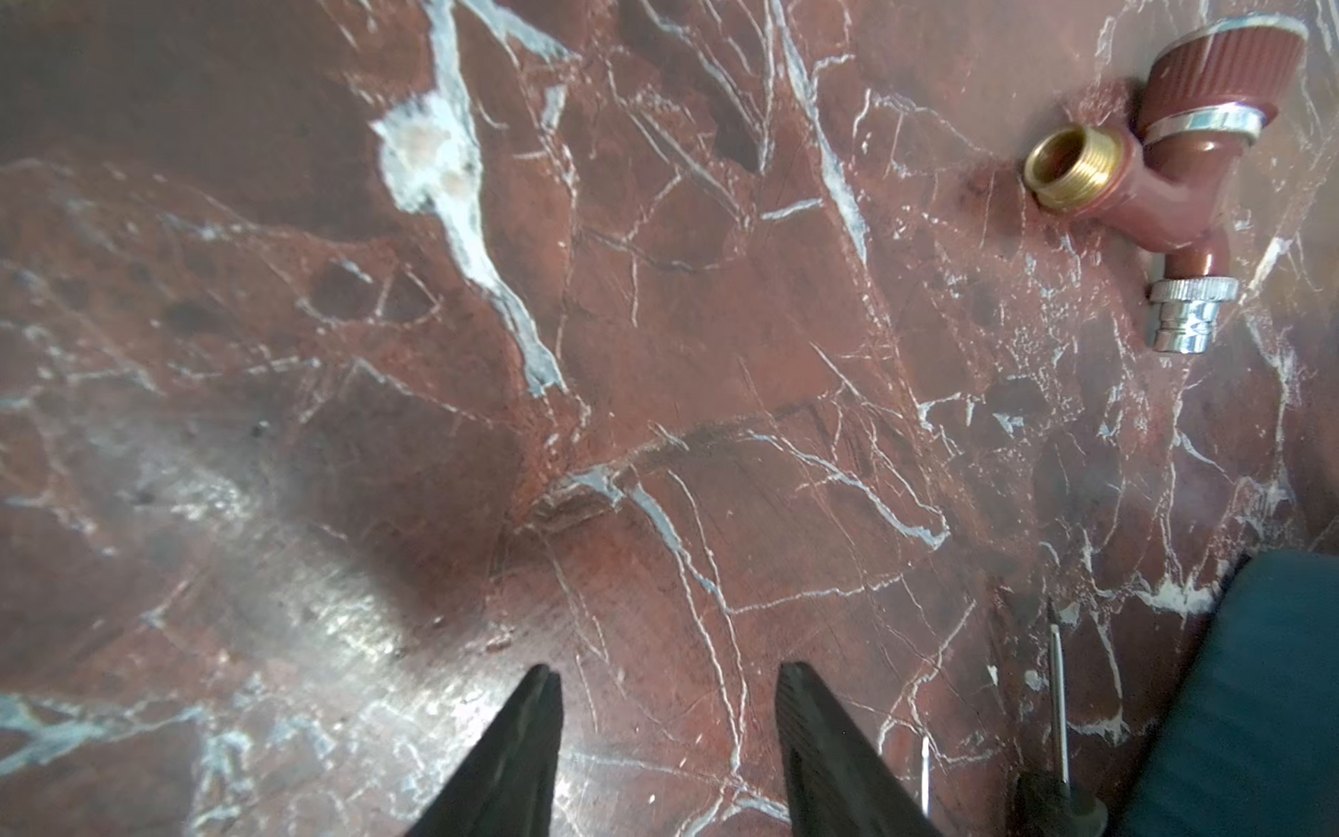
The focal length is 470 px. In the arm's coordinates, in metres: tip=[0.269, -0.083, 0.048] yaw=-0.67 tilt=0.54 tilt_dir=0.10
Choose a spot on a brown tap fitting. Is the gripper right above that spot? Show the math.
Brown tap fitting: pixel (1220, 79)
Where the gripper would land: (614, 598)
Error right in the picture: about 0.211 m
Error up in the picture: about 0.153 m
Picture right, in the arm's axes = (cos(yaw), sin(yaw)) = (cos(-0.67), sin(-0.67)) = (0.784, -0.621)
Picture up, in the arm's axes = (-sin(yaw), cos(yaw)) = (0.621, 0.784)
Move = error right * picture right + error up * picture up = 0.211 * (0.784, -0.621) + 0.153 * (0.621, 0.784) = (0.260, -0.011) m
New position = tip + move = (0.269, -0.083) + (0.260, -0.011) = (0.529, -0.094) m
Length of the move = sqrt(0.260^2 + (-0.011)^2) = 0.260 m
Lined up (within 0.02 m)? 0.260 >= 0.02, so no
